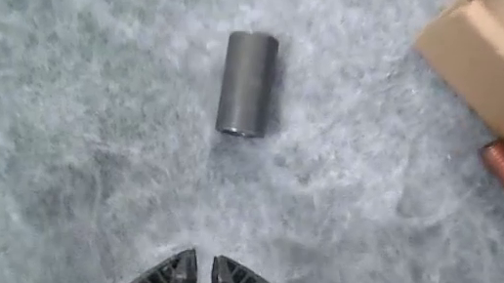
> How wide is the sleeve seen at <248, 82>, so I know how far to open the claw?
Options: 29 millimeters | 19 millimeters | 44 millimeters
19 millimeters
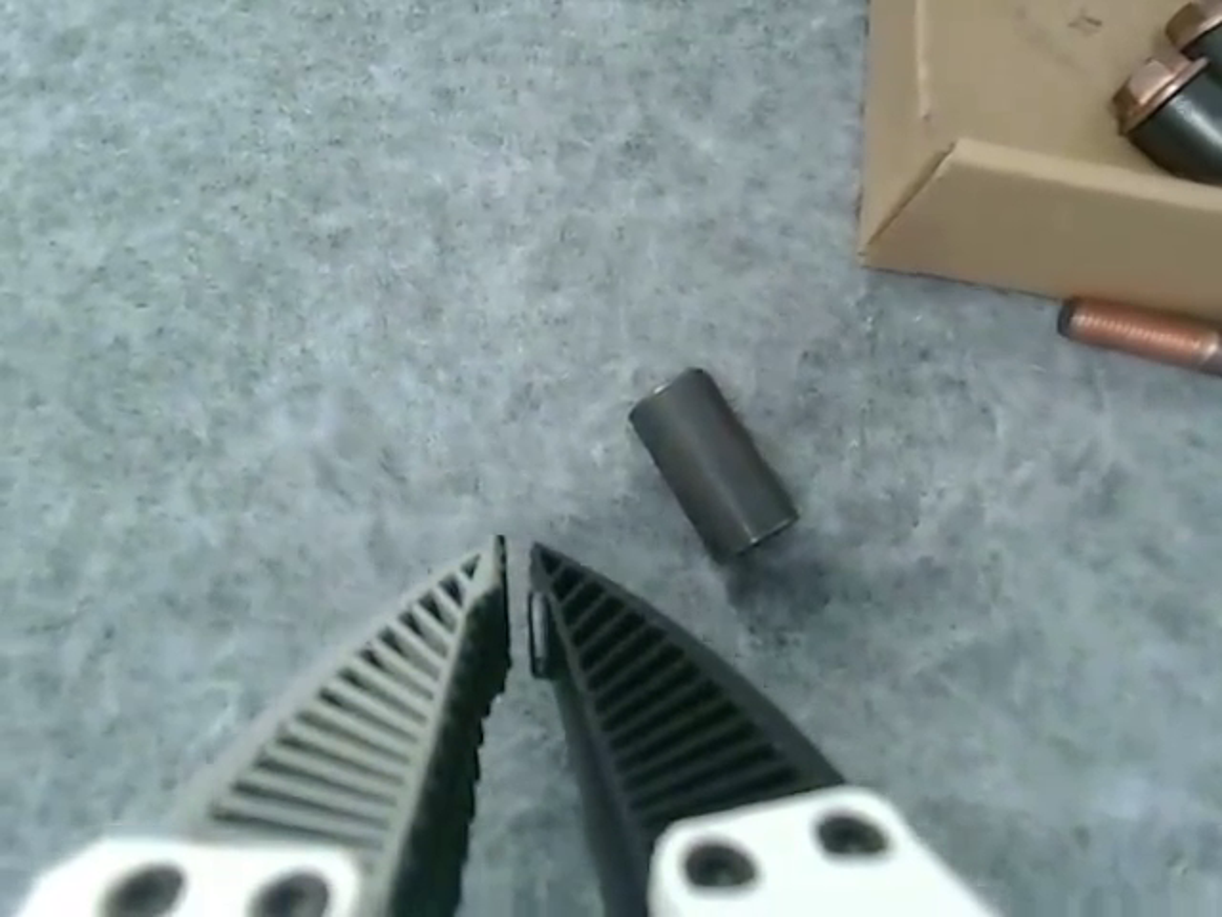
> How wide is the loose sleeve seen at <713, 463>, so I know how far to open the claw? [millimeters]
18 millimeters
